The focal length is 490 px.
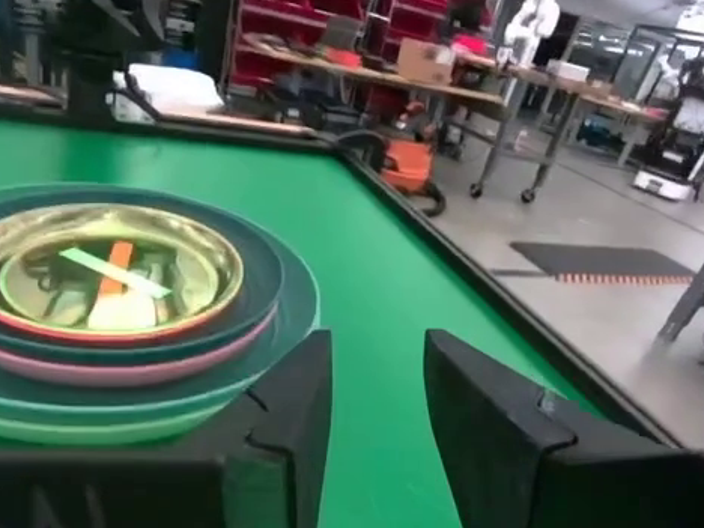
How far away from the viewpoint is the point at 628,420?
13.56 inches

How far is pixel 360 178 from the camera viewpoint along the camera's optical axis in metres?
0.703

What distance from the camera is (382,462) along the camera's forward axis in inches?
10.65

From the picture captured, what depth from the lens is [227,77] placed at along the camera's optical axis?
3.581 metres

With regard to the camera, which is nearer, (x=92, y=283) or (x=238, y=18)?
(x=92, y=283)

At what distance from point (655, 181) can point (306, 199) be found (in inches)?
220.64

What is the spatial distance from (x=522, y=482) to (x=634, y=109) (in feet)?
18.886

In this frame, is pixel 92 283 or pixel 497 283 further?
pixel 497 283

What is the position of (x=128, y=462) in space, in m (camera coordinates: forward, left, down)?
(0.034, 0.016, 0.014)

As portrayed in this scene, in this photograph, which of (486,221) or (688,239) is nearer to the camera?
(486,221)

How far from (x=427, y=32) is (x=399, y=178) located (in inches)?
79.60

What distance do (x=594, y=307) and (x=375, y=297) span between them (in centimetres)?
243.0

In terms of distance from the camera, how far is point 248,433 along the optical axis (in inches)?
2.39

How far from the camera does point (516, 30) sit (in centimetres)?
328.0

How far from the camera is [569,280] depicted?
108.67 inches

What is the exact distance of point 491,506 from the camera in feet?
0.243

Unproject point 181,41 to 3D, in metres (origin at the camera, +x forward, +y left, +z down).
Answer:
(0.536, 0.192, -0.249)

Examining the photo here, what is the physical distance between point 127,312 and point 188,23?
1.298 feet

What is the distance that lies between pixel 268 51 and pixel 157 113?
2569mm

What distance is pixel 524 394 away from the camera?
7.5 cm

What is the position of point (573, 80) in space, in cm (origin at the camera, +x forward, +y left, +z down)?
(356.8, -158.6, -131.6)

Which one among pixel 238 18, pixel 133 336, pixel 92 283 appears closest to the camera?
pixel 133 336

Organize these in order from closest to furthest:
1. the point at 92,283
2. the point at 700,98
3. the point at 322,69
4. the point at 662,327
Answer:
the point at 92,283 < the point at 662,327 < the point at 322,69 < the point at 700,98
